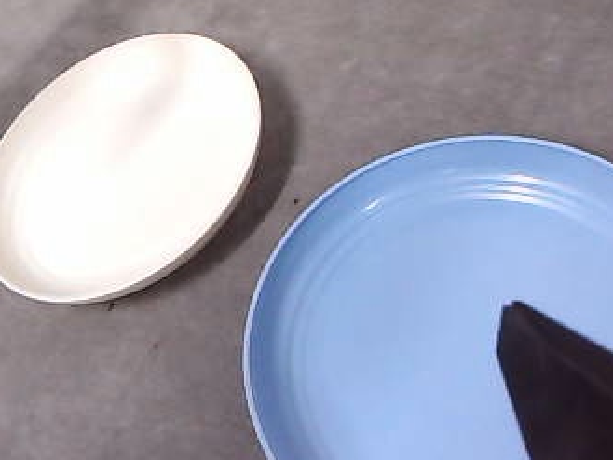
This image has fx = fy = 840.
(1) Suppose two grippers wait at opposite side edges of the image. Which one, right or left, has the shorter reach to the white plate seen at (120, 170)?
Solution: Left
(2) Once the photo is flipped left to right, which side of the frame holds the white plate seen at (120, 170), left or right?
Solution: Right
